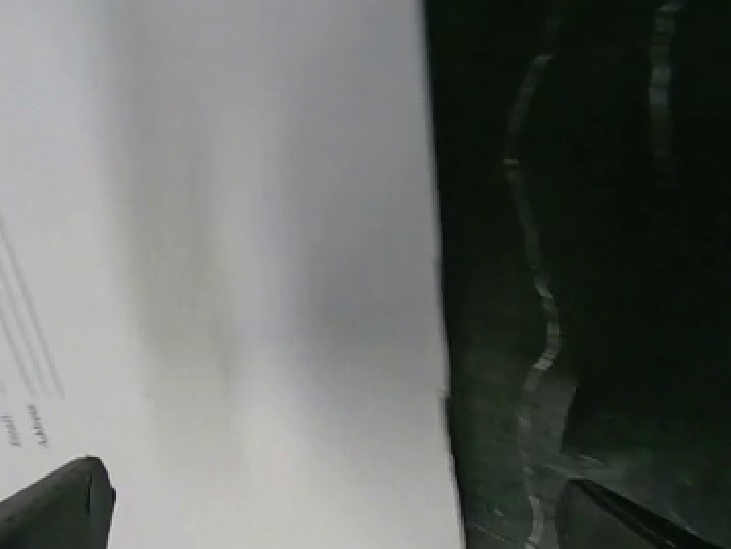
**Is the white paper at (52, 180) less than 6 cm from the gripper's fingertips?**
no

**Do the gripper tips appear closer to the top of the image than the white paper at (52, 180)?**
no

